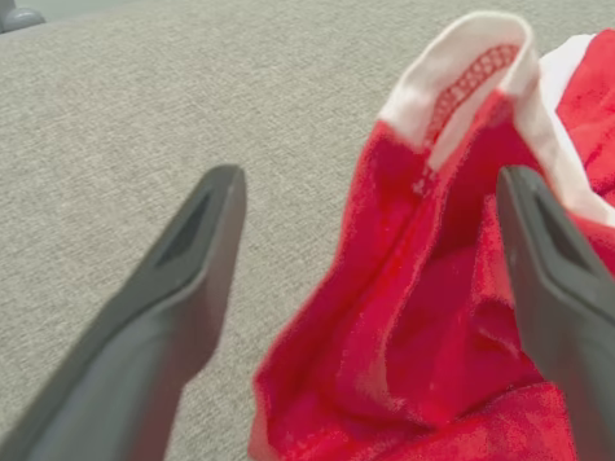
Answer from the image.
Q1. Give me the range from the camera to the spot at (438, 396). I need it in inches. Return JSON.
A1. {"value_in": 5}

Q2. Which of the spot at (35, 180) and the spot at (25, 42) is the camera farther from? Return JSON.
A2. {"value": "spot at (25, 42)"}

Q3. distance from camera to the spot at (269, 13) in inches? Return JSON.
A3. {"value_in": 14}

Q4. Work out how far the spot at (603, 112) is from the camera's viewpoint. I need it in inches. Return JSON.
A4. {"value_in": 8}

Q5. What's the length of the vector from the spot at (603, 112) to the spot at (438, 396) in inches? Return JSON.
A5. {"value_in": 5}

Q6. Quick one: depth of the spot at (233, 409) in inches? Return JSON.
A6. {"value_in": 7}

